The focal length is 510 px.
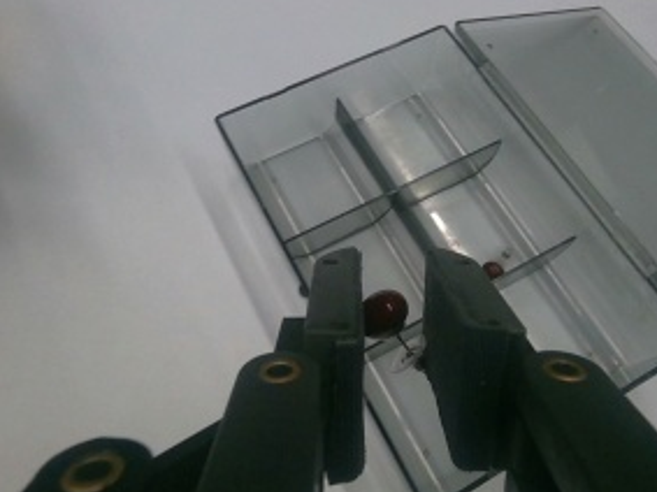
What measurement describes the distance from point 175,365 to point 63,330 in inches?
2.19

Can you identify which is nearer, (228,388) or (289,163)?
(228,388)

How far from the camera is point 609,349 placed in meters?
0.23

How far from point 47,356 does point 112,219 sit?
7.2 centimetres

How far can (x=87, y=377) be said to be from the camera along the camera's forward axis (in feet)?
0.74

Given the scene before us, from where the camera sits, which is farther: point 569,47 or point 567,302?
point 569,47

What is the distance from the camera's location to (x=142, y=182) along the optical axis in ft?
0.88

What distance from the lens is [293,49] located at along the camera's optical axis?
304mm

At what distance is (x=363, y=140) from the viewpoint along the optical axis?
0.27 metres

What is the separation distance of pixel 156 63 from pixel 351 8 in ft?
0.41

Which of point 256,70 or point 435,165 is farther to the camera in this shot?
point 256,70

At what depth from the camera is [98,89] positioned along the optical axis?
29.2cm

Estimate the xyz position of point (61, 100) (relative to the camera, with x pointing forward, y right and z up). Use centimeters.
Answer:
(28.9, -15.1, 8.2)

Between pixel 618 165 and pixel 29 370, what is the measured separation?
310 millimetres

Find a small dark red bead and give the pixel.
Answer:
(381,312)

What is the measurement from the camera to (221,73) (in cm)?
29.7

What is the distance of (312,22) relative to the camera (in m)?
0.31

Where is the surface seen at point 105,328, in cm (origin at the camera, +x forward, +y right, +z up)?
(23.4, -10.3, -3.8)
